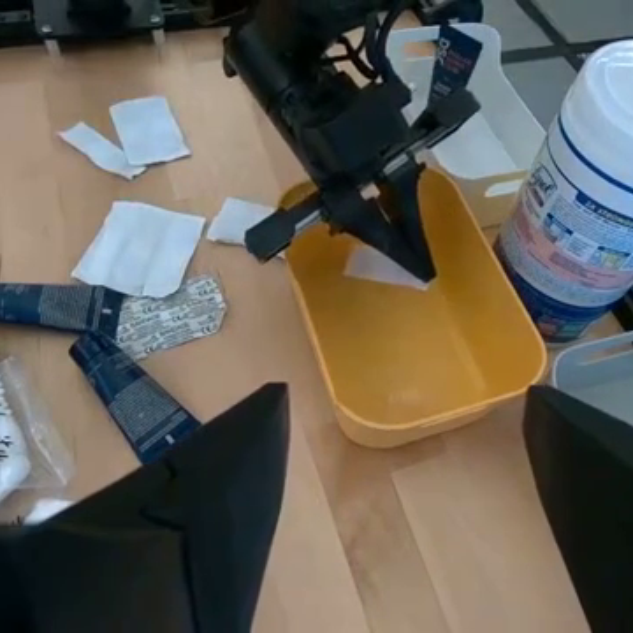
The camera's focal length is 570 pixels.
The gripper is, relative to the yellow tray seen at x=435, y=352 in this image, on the left.
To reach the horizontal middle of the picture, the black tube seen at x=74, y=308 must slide right.
